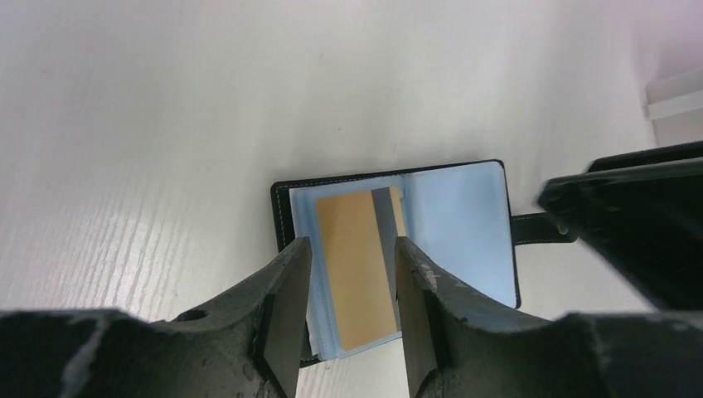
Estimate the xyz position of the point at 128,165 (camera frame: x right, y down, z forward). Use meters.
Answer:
(-0.116, -0.018, 0.179)

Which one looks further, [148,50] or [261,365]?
[148,50]

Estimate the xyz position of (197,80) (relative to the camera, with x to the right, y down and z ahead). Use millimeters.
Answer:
(-87, -65, 193)

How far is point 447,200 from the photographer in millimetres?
227

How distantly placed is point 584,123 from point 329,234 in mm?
242

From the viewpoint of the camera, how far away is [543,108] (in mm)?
281

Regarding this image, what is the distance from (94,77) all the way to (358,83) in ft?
0.464

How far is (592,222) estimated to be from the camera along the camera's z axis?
0.122 meters

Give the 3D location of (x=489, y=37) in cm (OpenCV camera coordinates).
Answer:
(9.9, -12.2, 26.7)

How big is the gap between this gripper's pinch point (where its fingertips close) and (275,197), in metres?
0.068

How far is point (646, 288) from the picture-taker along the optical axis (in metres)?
0.111

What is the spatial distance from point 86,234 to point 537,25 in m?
0.337

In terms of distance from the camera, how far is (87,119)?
174 mm

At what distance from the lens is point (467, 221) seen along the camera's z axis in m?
0.229

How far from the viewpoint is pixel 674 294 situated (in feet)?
0.349

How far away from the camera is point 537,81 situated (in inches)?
11.07

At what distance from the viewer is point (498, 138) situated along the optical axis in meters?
0.263

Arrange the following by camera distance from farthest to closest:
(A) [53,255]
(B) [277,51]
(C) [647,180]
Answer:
(B) [277,51]
(A) [53,255]
(C) [647,180]

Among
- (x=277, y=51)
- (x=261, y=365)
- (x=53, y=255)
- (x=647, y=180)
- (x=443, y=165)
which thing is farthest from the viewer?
(x=443, y=165)

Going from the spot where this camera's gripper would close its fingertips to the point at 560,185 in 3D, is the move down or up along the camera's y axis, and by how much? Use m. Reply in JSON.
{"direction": "up", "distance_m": 0.024}

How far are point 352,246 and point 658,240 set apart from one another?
135 mm

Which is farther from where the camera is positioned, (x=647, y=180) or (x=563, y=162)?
(x=563, y=162)

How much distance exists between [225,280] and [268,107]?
100mm

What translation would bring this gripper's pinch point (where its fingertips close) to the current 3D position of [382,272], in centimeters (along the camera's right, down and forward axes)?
(1.7, 2.4, 6.0)

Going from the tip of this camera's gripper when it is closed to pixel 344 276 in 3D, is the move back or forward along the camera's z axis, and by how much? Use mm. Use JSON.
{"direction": "forward", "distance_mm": 51}

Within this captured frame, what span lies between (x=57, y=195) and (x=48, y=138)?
0.028 metres

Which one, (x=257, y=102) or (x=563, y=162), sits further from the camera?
(x=563, y=162)
